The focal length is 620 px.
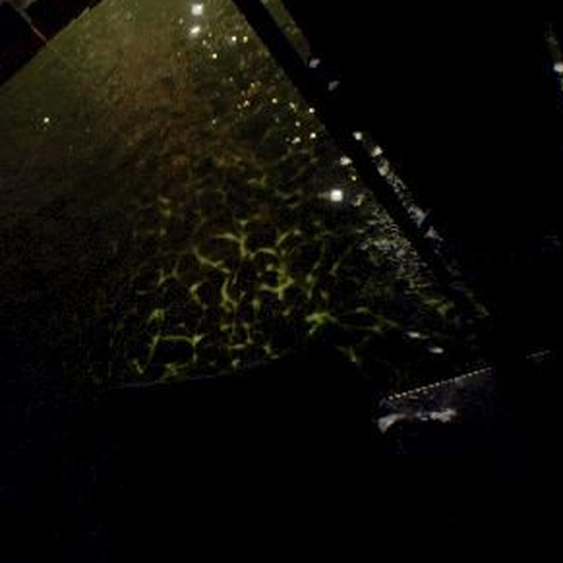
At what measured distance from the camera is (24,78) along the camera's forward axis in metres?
12.4

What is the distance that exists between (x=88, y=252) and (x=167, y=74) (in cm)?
452

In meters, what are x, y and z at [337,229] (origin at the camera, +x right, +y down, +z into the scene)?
(0.82, -0.88, 11.01)

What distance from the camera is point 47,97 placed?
12.9 meters

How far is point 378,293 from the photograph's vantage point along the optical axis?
10.0 meters

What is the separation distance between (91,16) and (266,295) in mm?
6486

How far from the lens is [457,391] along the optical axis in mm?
3504

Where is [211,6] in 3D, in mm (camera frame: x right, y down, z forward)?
(-1442, -5248, 11970)

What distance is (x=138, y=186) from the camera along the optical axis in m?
14.2

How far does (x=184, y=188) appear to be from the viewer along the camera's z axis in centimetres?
1354

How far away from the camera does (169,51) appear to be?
12744 mm

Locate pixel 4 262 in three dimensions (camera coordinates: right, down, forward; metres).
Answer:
(-7.61, -0.54, 15.79)

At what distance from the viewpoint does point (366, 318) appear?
981 cm

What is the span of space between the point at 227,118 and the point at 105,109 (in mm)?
2719

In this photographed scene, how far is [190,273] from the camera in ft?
41.4
